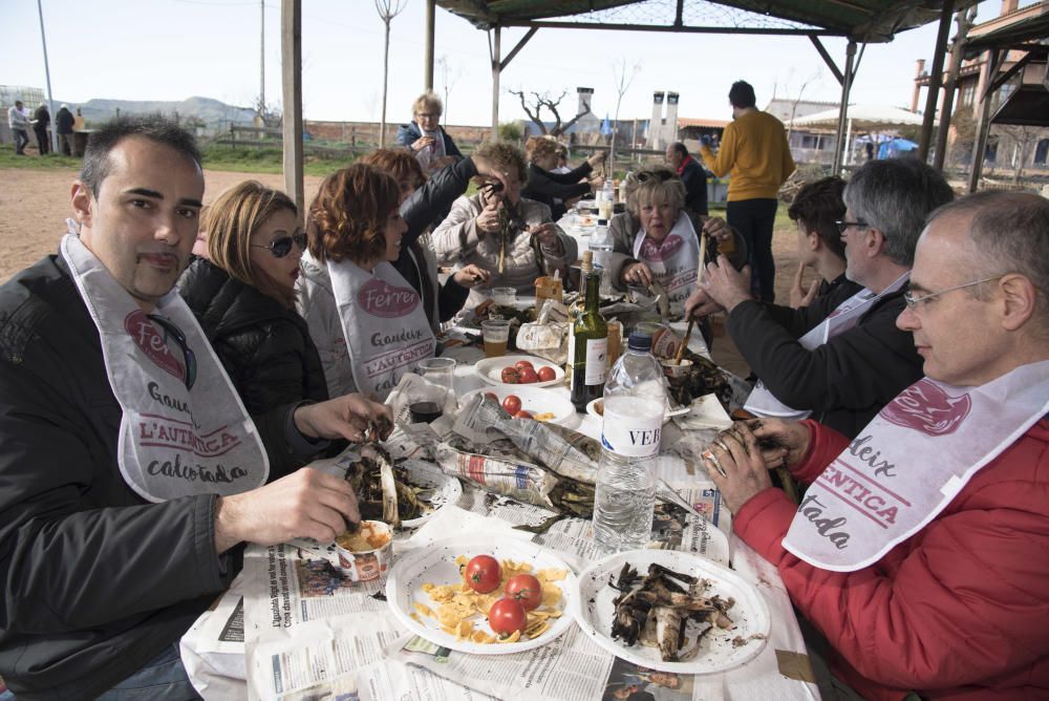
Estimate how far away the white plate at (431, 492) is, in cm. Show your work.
Edge pixels: (413, 458), (413, 528)
Actual size ≈ 20.0 cm
Size in the image = 528 - 458 = 70 px
Focal length ≈ 650 px
Depth = focal length · actual size / size in the image = 650 · 20.0 / 70 = 185.7 cm
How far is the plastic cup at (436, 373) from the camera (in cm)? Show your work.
Edge pixels: (416, 368), (455, 368)
Actual size ≈ 14.0 cm
Size in the image = 455 - 416 = 39 px
Depth = focal length · actual size / size in the image = 650 · 14.0 / 39 = 233.3 cm
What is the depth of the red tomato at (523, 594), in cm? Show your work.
Edge pixels: (504, 592), (542, 592)
Actual size ≈ 8.0 cm
Size in the image = 542 - 504 = 38 px
Depth = focal length · actual size / size in the image = 650 · 8.0 / 38 = 136.8 cm
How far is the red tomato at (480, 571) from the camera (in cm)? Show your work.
Edge pixels: (482, 554), (482, 594)
Actual size ≈ 8.7 cm
Size in the image = 594 - 554 = 40 px
Depth = focal length · actual size / size in the image = 650 · 8.7 / 40 = 141.4 cm
